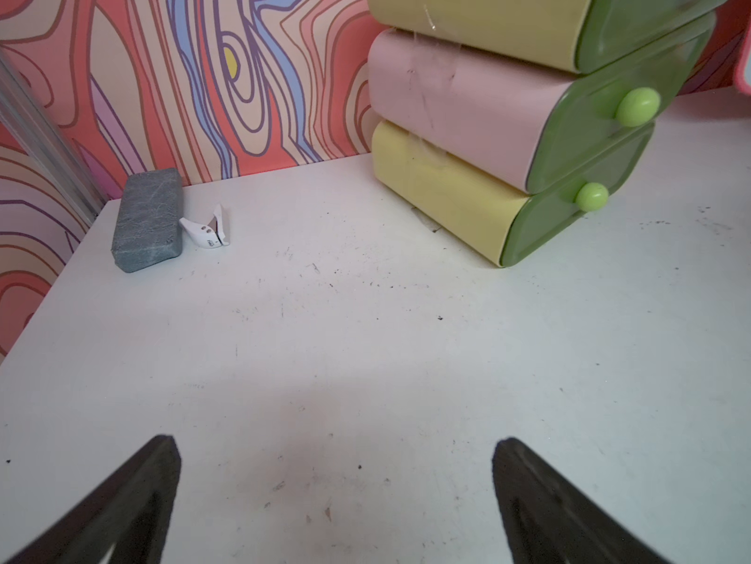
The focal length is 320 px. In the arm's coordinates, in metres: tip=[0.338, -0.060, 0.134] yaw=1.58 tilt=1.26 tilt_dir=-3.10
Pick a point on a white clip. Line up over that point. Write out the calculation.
White clip: at (207, 236)
Where the gripper would land: (369, 533)
Error right in the image: about -0.163 m
Error up in the image: about 0.251 m
Image right, in the arm's axes = (cos(yaw), sin(yaw)) = (cos(1.58), sin(1.58)) = (-0.009, 1.000)
Image up, in the arm's axes = (-sin(yaw), cos(yaw)) = (-1.000, -0.009)
Move = error right * image right + error up * image up = -0.163 * (-0.009, 1.000) + 0.251 * (-1.000, -0.009) = (-0.250, -0.165) m
New position = tip + move = (0.338, -0.060) + (-0.250, -0.165) = (0.088, -0.225) m
Distance to move = sqrt((-0.250)^2 + (-0.165)^2) = 0.300 m
Lined up before moving (within 0.02 m)? 0.300 >= 0.02, so no
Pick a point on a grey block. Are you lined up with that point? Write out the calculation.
Grey block: at (148, 230)
Where the gripper would land: (369, 533)
Error right in the image: about -0.233 m
Error up in the image: about 0.259 m
Image right, in the arm's axes = (cos(yaw), sin(yaw)) = (cos(1.58), sin(1.58)) = (-0.009, 1.000)
Image up, in the arm's axes = (-sin(yaw), cos(yaw)) = (-1.000, -0.009)
Move = error right * image right + error up * image up = -0.233 * (-0.009, 1.000) + 0.259 * (-1.000, -0.009) = (-0.257, -0.235) m
New position = tip + move = (0.338, -0.060) + (-0.257, -0.235) = (0.081, -0.295) m
Distance to move = sqrt((-0.257)^2 + (-0.235)^2) = 0.348 m
Lined up (within 0.02 m)? 0.348 >= 0.02, so no
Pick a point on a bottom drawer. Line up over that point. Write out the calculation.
Bottom drawer: at (505, 222)
Where the gripper would land: (369, 533)
Error right in the image: about 0.123 m
Error up in the image: about 0.172 m
Image right, in the arm's axes = (cos(yaw), sin(yaw)) = (cos(1.58), sin(1.58)) = (-0.009, 1.000)
Image up, in the arm's axes = (-sin(yaw), cos(yaw)) = (-1.000, -0.009)
Move = error right * image right + error up * image up = 0.123 * (-0.009, 1.000) + 0.172 * (-1.000, -0.009) = (-0.173, 0.121) m
New position = tip + move = (0.338, -0.060) + (-0.173, 0.121) = (0.165, 0.061) m
Distance to move = sqrt((-0.173)^2 + 0.121^2) = 0.211 m
Lined up before moving (within 0.02 m)? 0.211 >= 0.02, so no
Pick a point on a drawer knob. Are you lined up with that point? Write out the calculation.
Drawer knob: at (639, 106)
Where the gripper would land: (369, 533)
Error right in the image: about 0.206 m
Error up in the image: about 0.195 m
Image right, in the arm's axes = (cos(yaw), sin(yaw)) = (cos(1.58), sin(1.58)) = (-0.009, 1.000)
Image up, in the arm's axes = (-sin(yaw), cos(yaw)) = (-1.000, -0.009)
Move = error right * image right + error up * image up = 0.206 * (-0.009, 1.000) + 0.195 * (-1.000, -0.009) = (-0.197, 0.204) m
New position = tip + move = (0.338, -0.060) + (-0.197, 0.204) = (0.141, 0.144) m
Distance to move = sqrt((-0.197)^2 + 0.204^2) = 0.284 m
Lined up (within 0.02 m)? 0.284 >= 0.02, so no
